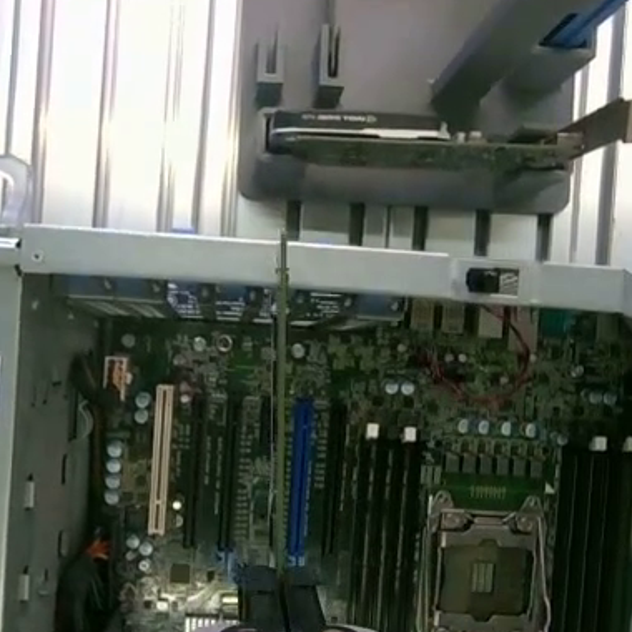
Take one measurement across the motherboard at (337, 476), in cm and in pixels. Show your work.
True size ~ 27.7 cm
Edge pixels: (102, 469), (563, 484)
Size in pixels = sqrt((563 - 102)**2 + (484 - 469)**2) = 461 px
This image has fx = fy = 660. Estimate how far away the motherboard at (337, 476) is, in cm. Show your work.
Depth = focal length * true size / size in pixels = 660 * 27.7 / 461 = 39.7 cm
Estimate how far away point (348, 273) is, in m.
0.239
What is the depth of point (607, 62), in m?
0.414
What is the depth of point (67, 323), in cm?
30.8
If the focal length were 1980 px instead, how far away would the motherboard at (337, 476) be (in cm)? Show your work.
Depth = focal length * true size / size in pixels = 1980 * 27.7 / 461 = 119.0 cm
